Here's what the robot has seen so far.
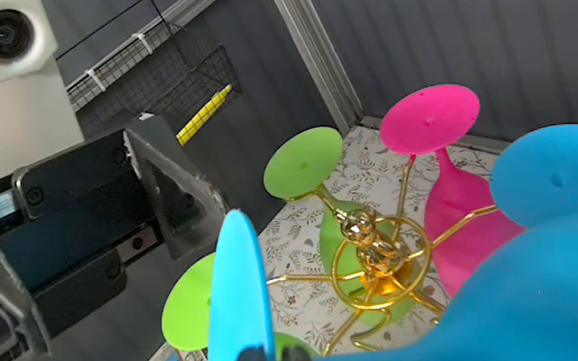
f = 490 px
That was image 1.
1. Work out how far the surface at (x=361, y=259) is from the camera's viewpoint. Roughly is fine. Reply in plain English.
Relative to the camera, the surface at (x=361, y=259) sits at a depth of 13 in.
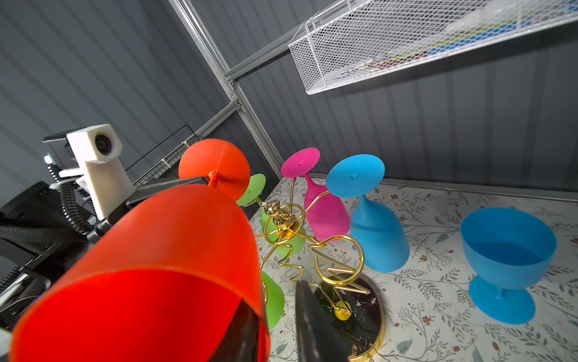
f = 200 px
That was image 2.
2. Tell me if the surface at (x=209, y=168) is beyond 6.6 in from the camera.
yes
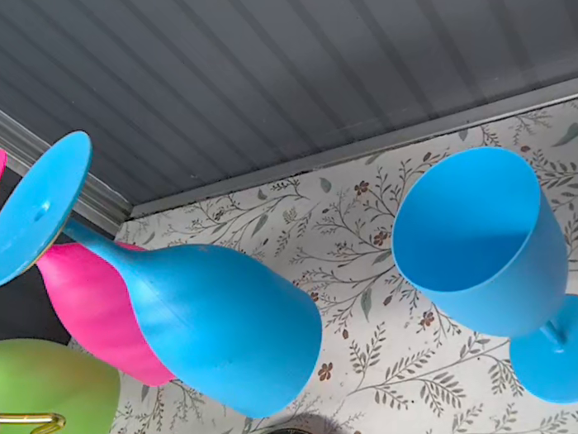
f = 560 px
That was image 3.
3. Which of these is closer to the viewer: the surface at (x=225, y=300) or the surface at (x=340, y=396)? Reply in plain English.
Measured from the camera, the closer of the surface at (x=225, y=300) and the surface at (x=340, y=396) is the surface at (x=225, y=300).
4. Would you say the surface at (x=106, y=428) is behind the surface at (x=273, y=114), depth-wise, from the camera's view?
no
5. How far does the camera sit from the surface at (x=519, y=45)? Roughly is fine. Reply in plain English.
From the viewpoint of this photo, the surface at (x=519, y=45) is 20 in away.
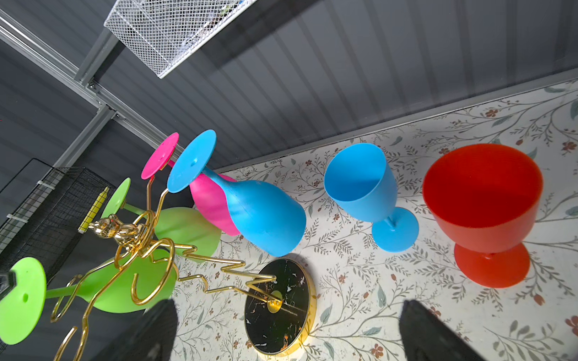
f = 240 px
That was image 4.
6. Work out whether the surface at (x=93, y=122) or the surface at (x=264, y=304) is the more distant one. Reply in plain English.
Between the surface at (x=93, y=122) and the surface at (x=264, y=304), the greater distance from the camera belongs to the surface at (x=93, y=122).
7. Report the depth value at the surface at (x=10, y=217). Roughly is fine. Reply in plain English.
The depth of the surface at (x=10, y=217) is 22 in.
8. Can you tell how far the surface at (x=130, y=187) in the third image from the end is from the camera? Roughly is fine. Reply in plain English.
The range from the camera to the surface at (x=130, y=187) in the third image from the end is 9 in.
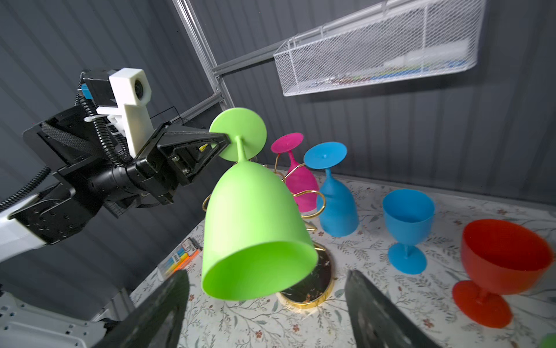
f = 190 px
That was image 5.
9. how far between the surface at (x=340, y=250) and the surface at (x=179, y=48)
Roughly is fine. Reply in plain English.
The direct distance between the surface at (x=340, y=250) and the surface at (x=179, y=48) works out to 35 in.
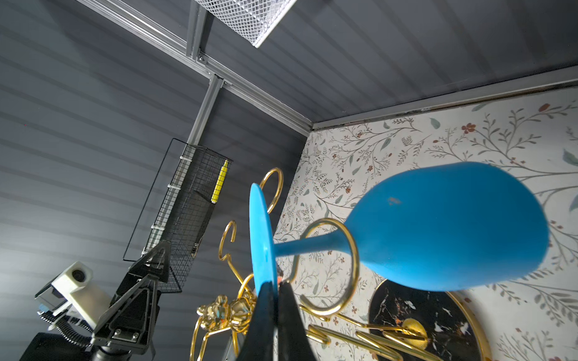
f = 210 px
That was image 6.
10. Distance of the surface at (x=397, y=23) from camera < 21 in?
yes
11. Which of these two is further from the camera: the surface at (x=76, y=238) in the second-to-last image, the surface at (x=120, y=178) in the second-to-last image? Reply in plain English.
Comparing the surface at (x=76, y=238) in the second-to-last image with the surface at (x=120, y=178) in the second-to-last image, the object at greater depth is the surface at (x=76, y=238) in the second-to-last image.
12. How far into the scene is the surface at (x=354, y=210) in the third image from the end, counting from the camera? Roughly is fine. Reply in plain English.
The camera sees the surface at (x=354, y=210) in the third image from the end at a depth of 12 in.
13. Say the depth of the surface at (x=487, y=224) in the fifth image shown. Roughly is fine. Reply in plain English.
Along the camera's viewing axis, the surface at (x=487, y=224) in the fifth image shown is 12 in out.
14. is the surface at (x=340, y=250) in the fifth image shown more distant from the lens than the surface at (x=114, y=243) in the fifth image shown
no
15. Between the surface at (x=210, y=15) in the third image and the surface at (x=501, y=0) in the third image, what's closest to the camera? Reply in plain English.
Of the surface at (x=210, y=15) in the third image and the surface at (x=501, y=0) in the third image, the camera is closer to the surface at (x=501, y=0) in the third image.
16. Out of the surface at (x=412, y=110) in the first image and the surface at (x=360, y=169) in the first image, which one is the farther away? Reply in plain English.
Of the surface at (x=412, y=110) in the first image and the surface at (x=360, y=169) in the first image, the more distant from the viewpoint is the surface at (x=360, y=169) in the first image.
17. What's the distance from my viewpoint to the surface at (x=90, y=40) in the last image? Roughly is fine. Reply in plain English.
The surface at (x=90, y=40) in the last image lies at roughly 20 in from the camera.
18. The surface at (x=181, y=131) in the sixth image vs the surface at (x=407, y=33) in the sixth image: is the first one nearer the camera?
no
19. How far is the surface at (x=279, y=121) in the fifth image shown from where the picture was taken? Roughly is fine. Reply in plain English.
From the lens, the surface at (x=279, y=121) in the fifth image shown is about 32 in away.
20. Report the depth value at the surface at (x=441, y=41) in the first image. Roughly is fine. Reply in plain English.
The surface at (x=441, y=41) in the first image sits 29 in from the camera.
